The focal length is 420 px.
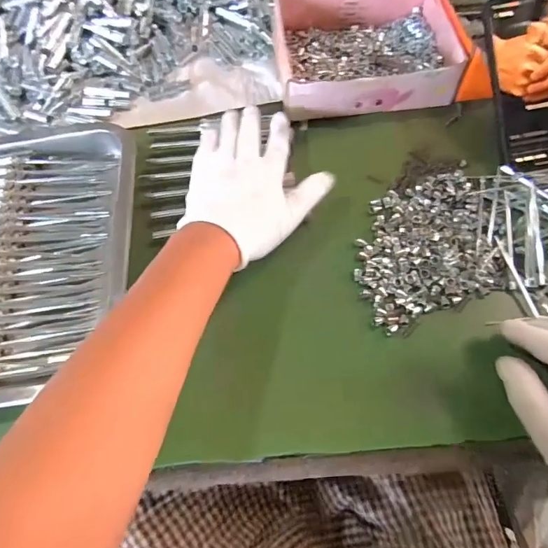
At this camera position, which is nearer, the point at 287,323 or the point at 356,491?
the point at 287,323

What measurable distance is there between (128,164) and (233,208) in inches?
4.67

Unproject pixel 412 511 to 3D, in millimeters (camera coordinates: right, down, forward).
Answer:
(132, 224, 416)

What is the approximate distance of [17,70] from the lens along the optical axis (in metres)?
0.453

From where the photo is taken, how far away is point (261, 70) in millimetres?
465

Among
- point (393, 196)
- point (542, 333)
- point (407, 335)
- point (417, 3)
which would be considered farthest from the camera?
point (417, 3)

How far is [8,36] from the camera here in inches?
18.17

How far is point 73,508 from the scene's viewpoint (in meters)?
0.203

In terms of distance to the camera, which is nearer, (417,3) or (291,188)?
(291,188)

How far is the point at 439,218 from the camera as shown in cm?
36.9

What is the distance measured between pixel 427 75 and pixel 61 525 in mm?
423

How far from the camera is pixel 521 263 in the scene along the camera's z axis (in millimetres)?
347

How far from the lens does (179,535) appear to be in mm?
418

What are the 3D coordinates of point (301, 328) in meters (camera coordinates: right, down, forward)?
(0.023, 0.043, 0.347)

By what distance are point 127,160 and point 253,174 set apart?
0.120 m

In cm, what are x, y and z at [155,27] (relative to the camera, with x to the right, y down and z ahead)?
(-14.4, -29.9, 49.0)

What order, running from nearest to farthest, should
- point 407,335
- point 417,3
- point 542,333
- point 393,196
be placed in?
point 542,333 → point 407,335 → point 393,196 → point 417,3

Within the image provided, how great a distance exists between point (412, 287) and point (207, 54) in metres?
0.354

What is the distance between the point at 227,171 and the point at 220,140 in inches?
1.74

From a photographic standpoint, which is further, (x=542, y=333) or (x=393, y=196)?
(x=393, y=196)

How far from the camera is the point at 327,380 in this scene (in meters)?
0.337

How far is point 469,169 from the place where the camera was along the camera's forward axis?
0.390m

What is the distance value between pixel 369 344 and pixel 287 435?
0.307ft
